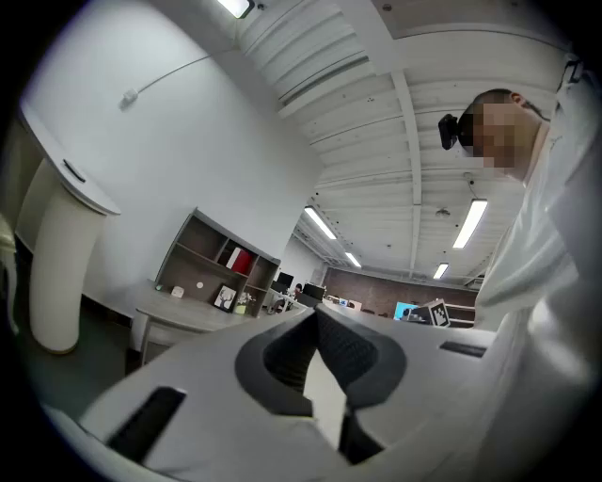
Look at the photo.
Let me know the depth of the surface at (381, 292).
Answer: About 4.570 meters.
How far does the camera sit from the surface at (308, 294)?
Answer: About 3.471 meters.
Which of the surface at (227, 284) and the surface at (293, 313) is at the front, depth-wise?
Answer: The surface at (293, 313).
